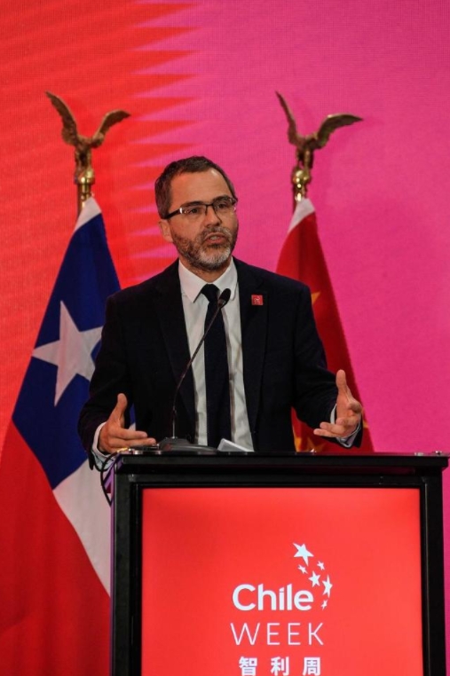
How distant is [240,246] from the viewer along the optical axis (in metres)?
7.61

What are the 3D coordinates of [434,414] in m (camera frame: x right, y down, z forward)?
(0.79, 0.29, 7.56)

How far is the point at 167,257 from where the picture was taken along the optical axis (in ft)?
24.6

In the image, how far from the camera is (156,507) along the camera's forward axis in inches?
128

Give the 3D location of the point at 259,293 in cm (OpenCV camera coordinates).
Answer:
(9, -11, 499)

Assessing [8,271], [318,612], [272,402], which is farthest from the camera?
[8,271]

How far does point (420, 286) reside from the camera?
25.2ft

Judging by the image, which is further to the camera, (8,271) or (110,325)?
(8,271)

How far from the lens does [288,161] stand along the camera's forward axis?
768 centimetres

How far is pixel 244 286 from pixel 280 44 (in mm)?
2966

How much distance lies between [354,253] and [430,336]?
1.42 feet

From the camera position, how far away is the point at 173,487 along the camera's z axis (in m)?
3.25

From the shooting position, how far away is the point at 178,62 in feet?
25.2

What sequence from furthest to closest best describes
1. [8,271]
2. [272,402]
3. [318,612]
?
[8,271] > [272,402] > [318,612]

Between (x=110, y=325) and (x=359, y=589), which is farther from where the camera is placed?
(x=110, y=325)

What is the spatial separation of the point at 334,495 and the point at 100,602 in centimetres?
344

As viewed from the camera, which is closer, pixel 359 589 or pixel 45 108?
pixel 359 589

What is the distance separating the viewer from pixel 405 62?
25.7ft

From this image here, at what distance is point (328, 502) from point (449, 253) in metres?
4.52

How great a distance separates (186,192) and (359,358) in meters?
2.67

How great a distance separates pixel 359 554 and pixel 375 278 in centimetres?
448

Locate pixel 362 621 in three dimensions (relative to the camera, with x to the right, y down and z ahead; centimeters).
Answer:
(22, 45, 323)

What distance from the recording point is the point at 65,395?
6712 mm
